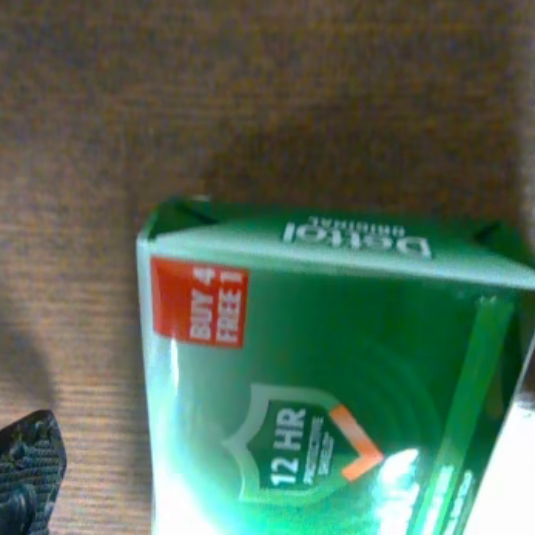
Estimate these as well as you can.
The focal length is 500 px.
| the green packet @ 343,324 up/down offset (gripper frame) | 3.6 cm up |
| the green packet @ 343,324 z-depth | 6.5 cm |
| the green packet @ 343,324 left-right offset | 0.6 cm to the right |
